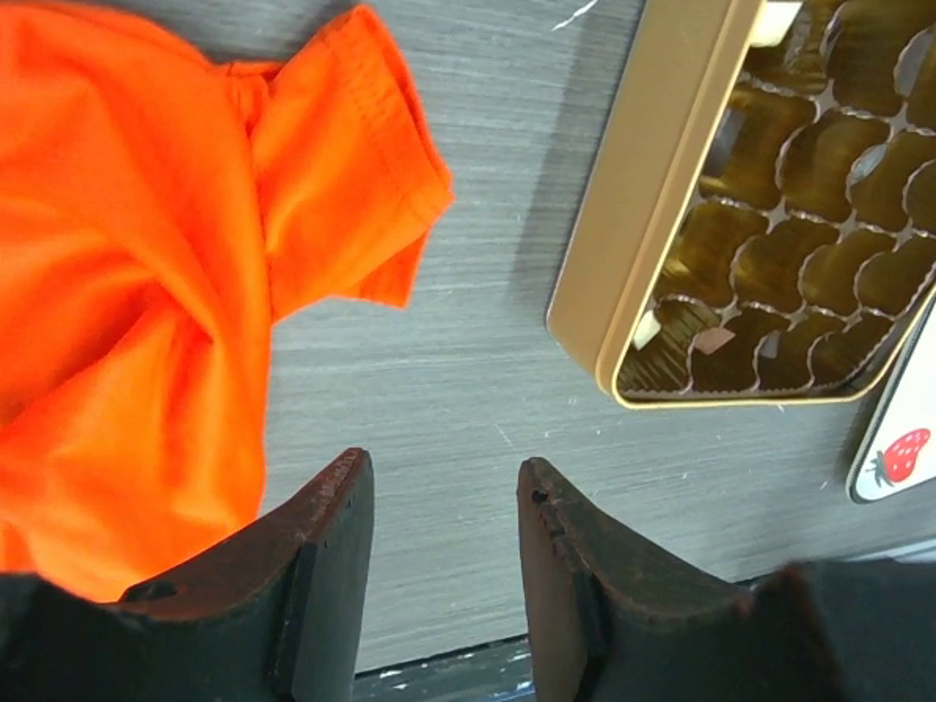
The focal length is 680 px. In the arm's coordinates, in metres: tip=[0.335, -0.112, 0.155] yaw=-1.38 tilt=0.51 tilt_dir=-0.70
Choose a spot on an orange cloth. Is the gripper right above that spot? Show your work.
Orange cloth: pixel (80, 200)
Going straight down, the gripper lands at: (313, 269)
Gap right in the image ≈ -0.065 m
Gap up in the image ≈ 0.036 m
Image right, in the arm's axes = (cos(yaw), sin(yaw)) = (cos(-1.38), sin(-1.38)) = (0.190, -0.982)
Image up, in the arm's axes = (-sin(yaw), cos(yaw)) = (0.982, 0.190)
Move = gap right * image right + gap up * image up = -0.065 * (0.190, -0.982) + 0.036 * (0.982, 0.190) = (0.023, 0.071) m
Target = tip + move = (0.335, -0.112) + (0.023, 0.071) = (0.358, -0.041) m
Length of the move = sqrt(0.023^2 + 0.071^2) = 0.075 m
Lined up (within 0.02 m)? 0.075 >= 0.02, so no
